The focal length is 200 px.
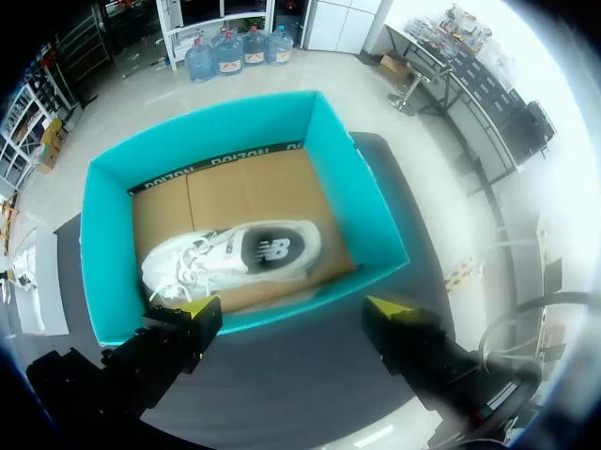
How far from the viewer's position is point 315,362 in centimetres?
29.5

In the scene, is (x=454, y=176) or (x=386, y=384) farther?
(x=454, y=176)

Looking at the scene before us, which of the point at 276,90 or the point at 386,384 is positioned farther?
the point at 276,90

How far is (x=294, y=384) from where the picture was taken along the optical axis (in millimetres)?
277

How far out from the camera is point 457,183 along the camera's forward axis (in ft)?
5.012

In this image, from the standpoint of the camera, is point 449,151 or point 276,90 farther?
point 449,151

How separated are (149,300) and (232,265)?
21.8cm

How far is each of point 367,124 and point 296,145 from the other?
59.61 inches

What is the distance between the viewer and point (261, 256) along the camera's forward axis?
0.291 m

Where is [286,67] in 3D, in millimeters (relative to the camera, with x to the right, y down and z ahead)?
(-84, -1728, 1642)

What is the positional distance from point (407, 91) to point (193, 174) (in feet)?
8.154

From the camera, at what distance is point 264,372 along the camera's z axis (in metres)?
0.278

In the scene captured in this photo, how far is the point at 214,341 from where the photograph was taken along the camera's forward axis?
284mm

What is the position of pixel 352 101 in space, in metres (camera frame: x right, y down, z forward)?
(0.562, -1.218, 1.591)

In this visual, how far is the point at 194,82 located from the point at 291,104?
6.648ft

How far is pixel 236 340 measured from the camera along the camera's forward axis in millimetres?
289

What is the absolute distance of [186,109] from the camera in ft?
4.404

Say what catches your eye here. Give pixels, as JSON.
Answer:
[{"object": "teal shoebox", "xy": [103, 262]}]
